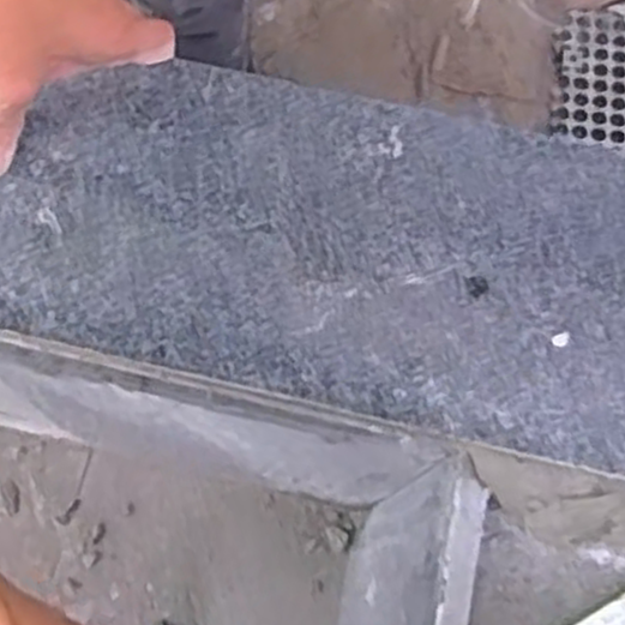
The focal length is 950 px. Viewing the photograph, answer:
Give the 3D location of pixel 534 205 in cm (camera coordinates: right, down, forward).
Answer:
(11.7, -5.7, 50.8)

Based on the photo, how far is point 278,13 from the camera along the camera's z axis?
1.264 m

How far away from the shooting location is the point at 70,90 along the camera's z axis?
510mm

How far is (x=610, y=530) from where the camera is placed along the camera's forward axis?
476 millimetres

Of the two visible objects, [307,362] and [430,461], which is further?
[430,461]

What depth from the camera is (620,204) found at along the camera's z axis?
513mm

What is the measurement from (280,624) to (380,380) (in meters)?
0.433

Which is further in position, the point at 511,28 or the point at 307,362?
the point at 511,28

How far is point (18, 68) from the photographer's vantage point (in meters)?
0.437

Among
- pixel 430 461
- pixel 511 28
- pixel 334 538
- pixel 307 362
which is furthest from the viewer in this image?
pixel 511 28

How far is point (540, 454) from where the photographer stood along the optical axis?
0.466 metres

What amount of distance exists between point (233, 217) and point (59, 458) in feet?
1.463

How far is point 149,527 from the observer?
847 mm

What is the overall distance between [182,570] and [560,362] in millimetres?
468

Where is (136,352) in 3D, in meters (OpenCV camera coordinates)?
(-0.087, 0.019, 0.467)

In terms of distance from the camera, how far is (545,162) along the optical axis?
0.515 meters

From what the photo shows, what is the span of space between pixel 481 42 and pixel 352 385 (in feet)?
2.954

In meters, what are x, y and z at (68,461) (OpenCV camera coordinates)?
(-0.220, 0.133, 0.859)

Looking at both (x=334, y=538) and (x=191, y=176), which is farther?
(x=334, y=538)

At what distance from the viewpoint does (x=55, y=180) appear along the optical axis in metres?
0.493

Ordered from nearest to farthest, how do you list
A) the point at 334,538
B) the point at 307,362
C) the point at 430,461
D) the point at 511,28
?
the point at 307,362 < the point at 430,461 < the point at 334,538 < the point at 511,28

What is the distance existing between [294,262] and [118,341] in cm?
9.8

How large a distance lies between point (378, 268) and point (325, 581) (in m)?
0.440
